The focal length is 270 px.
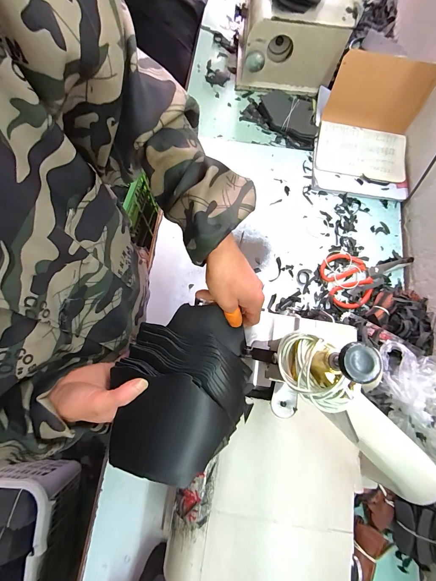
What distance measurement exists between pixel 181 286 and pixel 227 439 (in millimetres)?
305

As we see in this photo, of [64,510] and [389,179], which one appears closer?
[389,179]

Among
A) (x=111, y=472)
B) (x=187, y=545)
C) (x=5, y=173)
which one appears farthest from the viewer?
(x=111, y=472)

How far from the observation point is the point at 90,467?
3.674 ft

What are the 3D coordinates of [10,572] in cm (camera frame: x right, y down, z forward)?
(-61.8, 84.1, 79.1)

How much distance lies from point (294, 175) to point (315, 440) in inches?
21.22

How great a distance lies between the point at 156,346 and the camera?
1.100 feet

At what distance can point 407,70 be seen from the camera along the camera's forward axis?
536 millimetres

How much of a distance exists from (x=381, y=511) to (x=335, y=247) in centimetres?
47.1

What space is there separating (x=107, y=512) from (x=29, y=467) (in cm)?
77.8

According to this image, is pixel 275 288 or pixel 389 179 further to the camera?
pixel 389 179

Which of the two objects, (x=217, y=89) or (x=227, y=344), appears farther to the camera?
(x=217, y=89)

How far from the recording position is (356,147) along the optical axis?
623mm

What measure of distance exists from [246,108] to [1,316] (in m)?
0.70

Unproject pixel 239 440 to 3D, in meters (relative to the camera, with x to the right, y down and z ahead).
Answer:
(0.027, 0.193, 0.341)

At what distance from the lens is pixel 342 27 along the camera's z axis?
0.56 m

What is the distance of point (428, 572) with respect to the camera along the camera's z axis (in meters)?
0.42

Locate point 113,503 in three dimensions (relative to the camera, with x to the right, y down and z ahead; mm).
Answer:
(-174, 355, 443)

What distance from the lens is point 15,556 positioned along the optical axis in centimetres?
80.2

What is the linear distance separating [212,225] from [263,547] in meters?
0.37

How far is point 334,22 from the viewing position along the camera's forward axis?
0.56 meters

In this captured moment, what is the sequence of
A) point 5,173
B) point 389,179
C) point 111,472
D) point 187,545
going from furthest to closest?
point 389,179 → point 111,472 → point 187,545 → point 5,173

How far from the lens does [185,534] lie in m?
0.32
